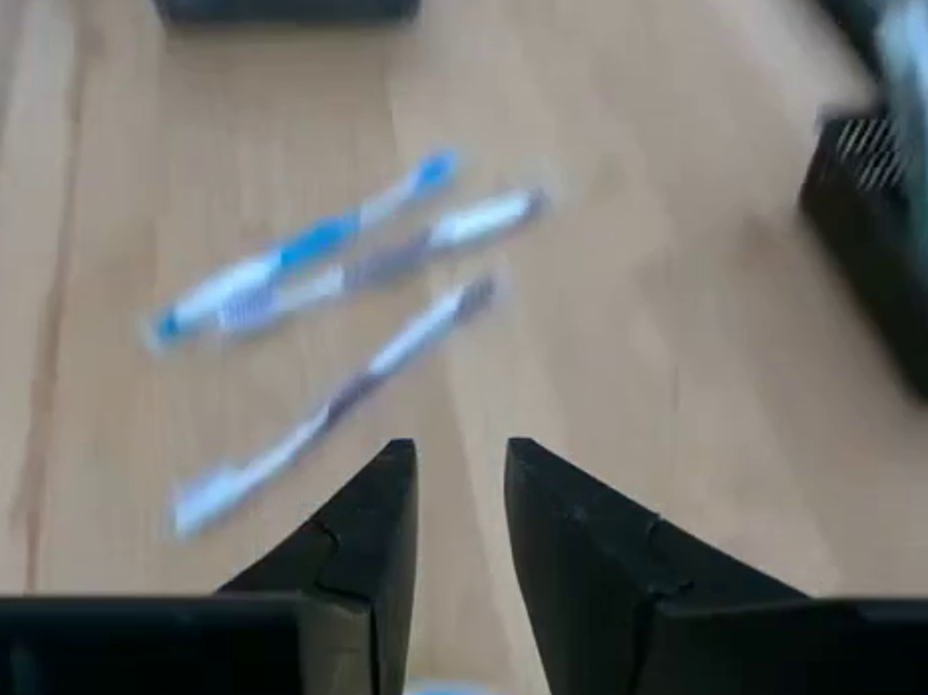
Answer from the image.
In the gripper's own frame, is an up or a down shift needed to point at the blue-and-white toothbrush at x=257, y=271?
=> down
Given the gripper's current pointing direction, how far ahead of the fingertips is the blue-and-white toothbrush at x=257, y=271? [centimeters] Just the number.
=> 22.9
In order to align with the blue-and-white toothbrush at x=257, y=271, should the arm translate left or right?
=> left
